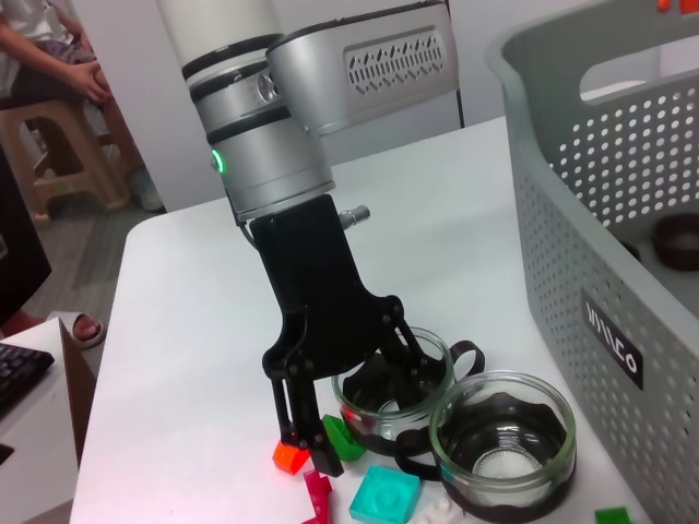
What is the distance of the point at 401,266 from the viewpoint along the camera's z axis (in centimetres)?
55.7

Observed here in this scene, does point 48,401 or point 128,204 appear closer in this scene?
point 48,401

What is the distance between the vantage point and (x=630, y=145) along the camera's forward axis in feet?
1.531

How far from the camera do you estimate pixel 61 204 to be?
2.561 metres

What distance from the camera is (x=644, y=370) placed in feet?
0.912

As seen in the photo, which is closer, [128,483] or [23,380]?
[128,483]

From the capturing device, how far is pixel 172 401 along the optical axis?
1.608ft

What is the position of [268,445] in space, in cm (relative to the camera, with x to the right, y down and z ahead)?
(-5.8, 11.8, 43.7)

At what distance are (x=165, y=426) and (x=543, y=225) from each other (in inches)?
11.59

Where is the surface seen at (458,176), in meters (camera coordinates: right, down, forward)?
(0.101, -0.089, 0.654)

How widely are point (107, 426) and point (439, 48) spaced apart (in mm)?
357

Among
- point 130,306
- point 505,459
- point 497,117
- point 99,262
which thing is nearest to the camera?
point 505,459

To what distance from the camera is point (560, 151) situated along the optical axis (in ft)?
1.484

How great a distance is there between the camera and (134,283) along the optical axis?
63.0 centimetres

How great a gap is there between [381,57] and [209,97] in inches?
3.27

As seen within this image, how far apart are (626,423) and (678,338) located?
10.4 cm

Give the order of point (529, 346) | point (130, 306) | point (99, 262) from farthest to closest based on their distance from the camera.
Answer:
point (99, 262) > point (130, 306) > point (529, 346)

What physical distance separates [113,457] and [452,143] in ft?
1.494

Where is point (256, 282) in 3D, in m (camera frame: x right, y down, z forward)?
(-0.089, 0.014, 0.588)

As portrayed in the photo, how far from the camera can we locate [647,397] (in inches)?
11.29

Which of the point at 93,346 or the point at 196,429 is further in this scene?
the point at 93,346

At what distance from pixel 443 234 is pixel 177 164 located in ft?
1.231

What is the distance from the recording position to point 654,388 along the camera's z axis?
275 millimetres
